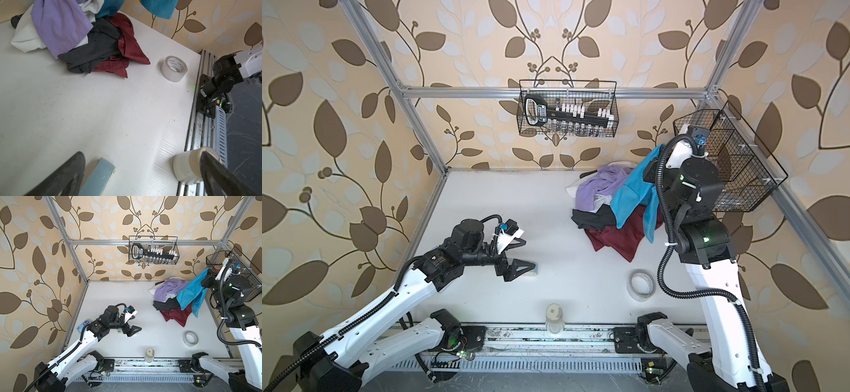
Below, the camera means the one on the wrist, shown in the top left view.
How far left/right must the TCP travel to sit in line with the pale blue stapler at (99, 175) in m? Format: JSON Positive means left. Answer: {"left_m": 0.078}
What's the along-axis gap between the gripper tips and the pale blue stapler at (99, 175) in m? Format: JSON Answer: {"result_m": 0.064}
